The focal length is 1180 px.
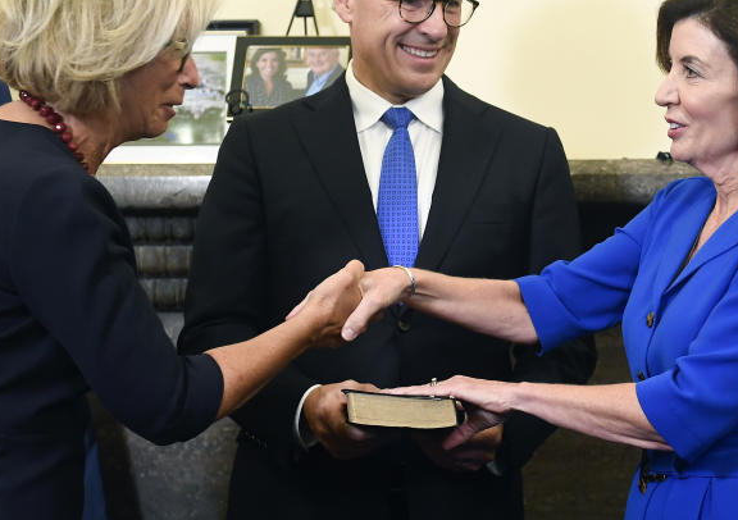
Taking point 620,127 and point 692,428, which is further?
point 620,127

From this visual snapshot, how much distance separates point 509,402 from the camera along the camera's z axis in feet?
6.09

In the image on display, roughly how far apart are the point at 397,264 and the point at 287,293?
21 cm

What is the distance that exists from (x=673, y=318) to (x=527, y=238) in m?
0.47

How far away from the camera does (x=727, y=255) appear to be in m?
1.77

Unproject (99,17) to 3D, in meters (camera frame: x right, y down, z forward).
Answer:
(-0.38, -0.34, 1.66)

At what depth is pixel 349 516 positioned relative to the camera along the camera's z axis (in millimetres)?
2051

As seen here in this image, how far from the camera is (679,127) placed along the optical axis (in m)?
1.87

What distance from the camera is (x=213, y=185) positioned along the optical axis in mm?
2194

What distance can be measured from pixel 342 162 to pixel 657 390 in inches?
30.0

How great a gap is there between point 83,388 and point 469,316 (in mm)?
729

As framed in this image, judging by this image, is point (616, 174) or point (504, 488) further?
point (616, 174)

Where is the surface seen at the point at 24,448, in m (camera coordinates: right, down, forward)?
(-0.46, 0.25, 1.58)

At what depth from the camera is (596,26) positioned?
296 cm

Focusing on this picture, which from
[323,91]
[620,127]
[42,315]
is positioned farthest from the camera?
[620,127]

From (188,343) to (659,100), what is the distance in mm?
901

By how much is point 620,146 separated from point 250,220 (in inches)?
47.4

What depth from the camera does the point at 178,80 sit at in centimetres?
183

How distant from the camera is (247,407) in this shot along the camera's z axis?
2.06m

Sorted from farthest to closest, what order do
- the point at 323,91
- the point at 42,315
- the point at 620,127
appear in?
1. the point at 620,127
2. the point at 323,91
3. the point at 42,315

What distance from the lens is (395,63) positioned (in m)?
2.22

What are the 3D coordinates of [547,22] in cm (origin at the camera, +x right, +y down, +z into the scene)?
(45, -60, 297)

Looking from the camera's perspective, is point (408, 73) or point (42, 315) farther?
point (408, 73)
